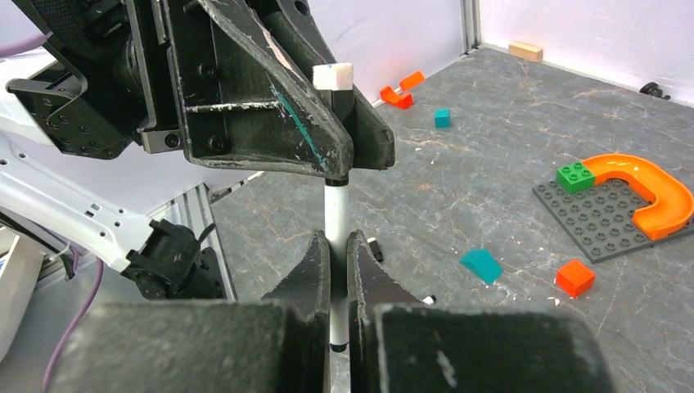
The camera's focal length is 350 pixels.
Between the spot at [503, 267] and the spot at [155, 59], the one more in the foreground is the spot at [155, 59].
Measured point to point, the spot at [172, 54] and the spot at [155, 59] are 18 mm apart.
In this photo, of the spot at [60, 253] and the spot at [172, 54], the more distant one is the spot at [60, 253].
